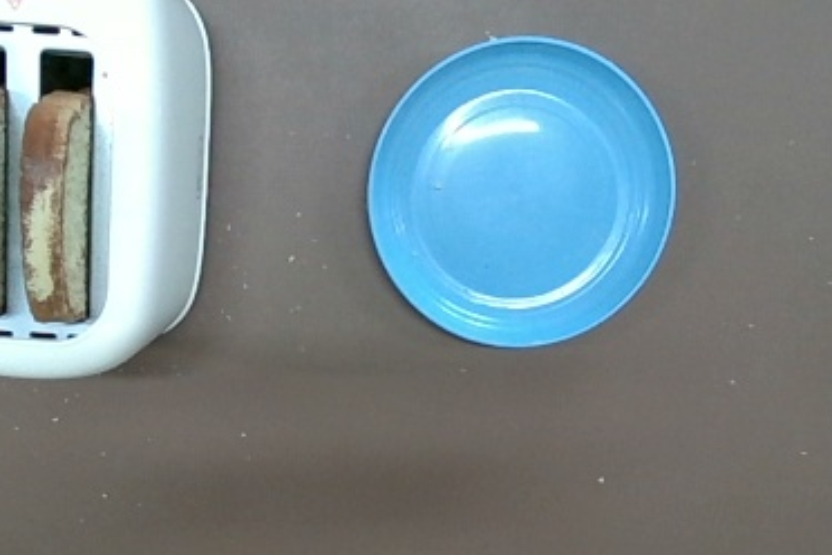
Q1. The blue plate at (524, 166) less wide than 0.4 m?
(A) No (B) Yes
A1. (B) Yes

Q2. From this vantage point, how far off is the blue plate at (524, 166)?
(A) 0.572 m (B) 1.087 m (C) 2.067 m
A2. (A) 0.572 m

